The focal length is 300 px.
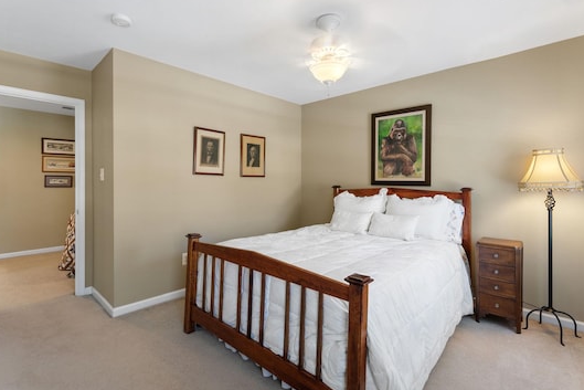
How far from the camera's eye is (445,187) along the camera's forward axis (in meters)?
3.34

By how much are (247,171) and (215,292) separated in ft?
6.39

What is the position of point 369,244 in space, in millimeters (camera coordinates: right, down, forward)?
(685, 439, 2735)

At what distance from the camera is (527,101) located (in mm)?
2829

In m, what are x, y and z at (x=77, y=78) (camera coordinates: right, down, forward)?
(-2.30, -1.25, 3.19)

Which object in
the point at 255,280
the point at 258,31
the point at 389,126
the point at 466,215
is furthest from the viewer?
the point at 389,126

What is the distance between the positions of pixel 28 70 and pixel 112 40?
41.5 inches

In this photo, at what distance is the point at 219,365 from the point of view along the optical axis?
2114 millimetres

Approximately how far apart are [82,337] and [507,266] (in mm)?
3563

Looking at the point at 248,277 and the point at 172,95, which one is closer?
the point at 248,277

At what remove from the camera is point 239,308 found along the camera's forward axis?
2.09 meters

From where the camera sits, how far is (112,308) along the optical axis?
2838 millimetres

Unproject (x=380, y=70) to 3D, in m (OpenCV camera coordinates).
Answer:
(0.96, -1.37, 3.31)

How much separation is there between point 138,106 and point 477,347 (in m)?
3.60

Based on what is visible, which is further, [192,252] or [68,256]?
[68,256]

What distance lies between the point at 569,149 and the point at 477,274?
1327 millimetres

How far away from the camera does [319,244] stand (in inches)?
107

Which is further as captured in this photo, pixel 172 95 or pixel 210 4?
pixel 172 95

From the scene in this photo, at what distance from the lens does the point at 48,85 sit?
300 centimetres

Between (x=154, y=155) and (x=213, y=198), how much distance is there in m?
0.86

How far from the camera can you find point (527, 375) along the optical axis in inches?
81.2

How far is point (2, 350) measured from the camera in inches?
88.1

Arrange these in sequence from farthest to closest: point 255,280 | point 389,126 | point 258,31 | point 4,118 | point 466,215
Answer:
point 4,118 > point 389,126 > point 466,215 > point 258,31 > point 255,280
